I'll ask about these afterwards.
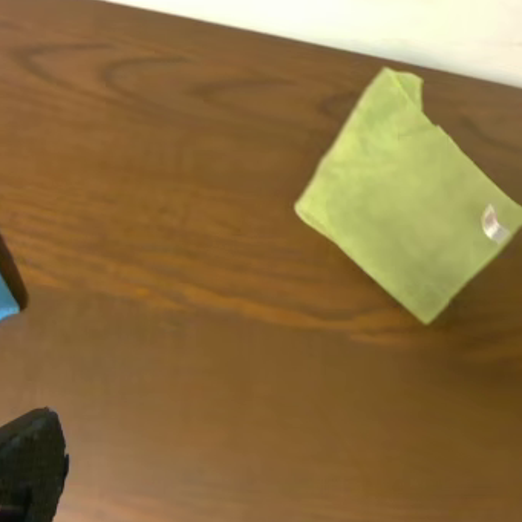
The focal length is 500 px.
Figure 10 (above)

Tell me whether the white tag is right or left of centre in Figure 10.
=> right
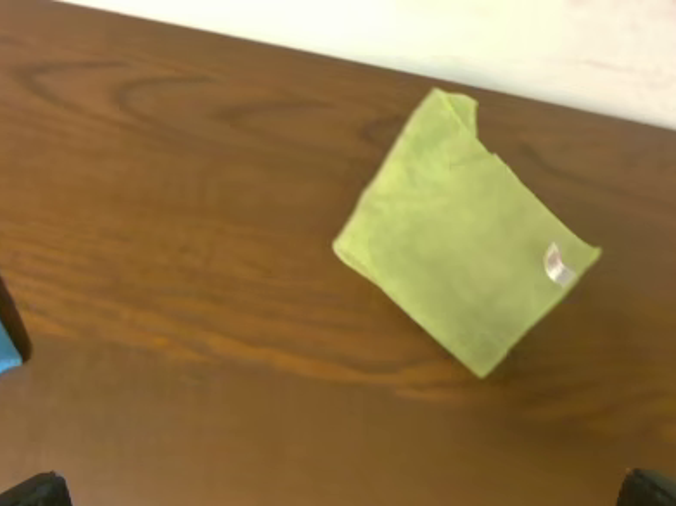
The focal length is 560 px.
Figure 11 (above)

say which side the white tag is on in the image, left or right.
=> right
